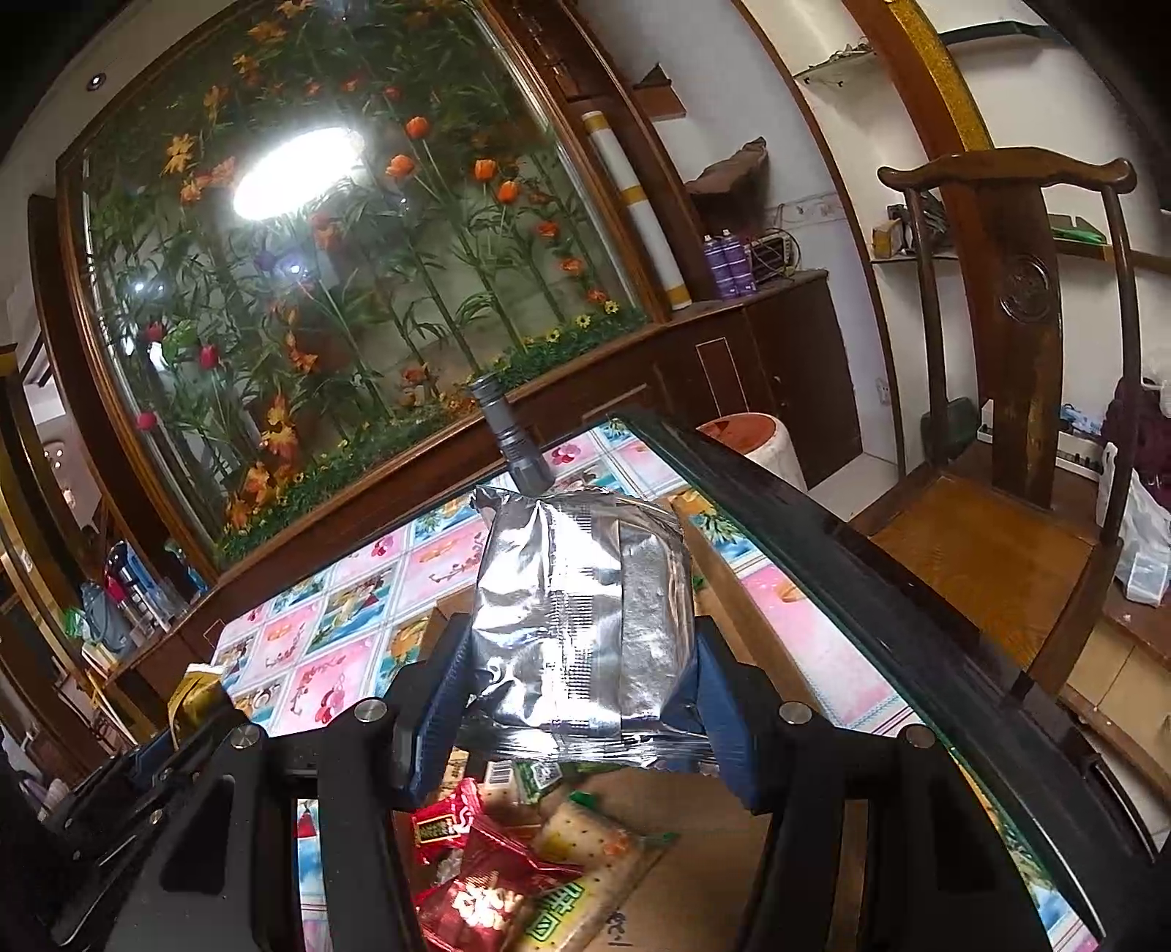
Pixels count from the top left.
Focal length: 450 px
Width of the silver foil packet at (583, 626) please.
5.7 centimetres
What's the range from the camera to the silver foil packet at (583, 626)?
10.9 centimetres
